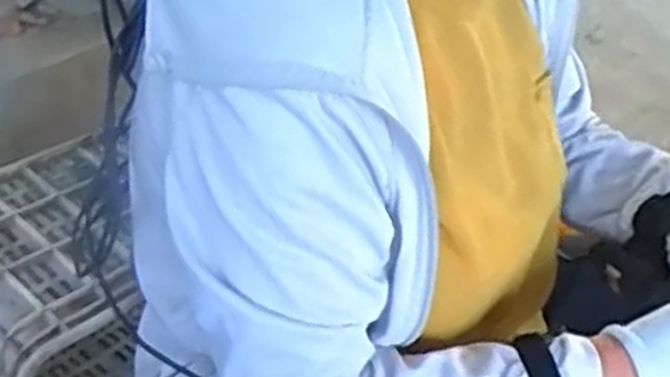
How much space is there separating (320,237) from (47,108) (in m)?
0.911

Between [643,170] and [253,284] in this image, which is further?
[643,170]

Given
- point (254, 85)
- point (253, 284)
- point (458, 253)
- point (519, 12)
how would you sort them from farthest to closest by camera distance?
point (519, 12)
point (458, 253)
point (253, 284)
point (254, 85)

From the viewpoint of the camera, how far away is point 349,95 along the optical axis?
50.6cm

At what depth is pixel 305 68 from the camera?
1.659 ft

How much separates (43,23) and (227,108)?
0.922 metres

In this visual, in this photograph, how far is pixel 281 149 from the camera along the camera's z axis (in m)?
0.517

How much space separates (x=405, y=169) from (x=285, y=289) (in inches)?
4.21

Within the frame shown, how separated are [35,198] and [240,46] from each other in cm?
52.0

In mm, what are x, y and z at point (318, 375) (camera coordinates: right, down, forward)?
(-12, 120, 579)

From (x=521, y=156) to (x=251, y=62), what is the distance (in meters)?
0.251

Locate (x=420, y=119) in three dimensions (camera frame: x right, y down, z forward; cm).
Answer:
(5.3, -4.4, 56.2)

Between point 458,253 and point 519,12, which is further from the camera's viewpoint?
point 519,12

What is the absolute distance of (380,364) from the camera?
60.5cm

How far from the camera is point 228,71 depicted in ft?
1.723

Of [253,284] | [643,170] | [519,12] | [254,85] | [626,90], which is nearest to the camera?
[254,85]

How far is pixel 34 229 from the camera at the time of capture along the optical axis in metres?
0.924

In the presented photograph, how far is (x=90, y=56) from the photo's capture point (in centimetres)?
130.5

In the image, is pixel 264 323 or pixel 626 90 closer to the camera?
pixel 264 323

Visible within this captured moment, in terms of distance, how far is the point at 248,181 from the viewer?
53.0cm

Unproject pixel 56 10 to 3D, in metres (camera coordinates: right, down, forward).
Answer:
(-0.440, -0.283, 1.338)

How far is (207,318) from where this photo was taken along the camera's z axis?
1.975 ft

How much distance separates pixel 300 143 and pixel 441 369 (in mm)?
201
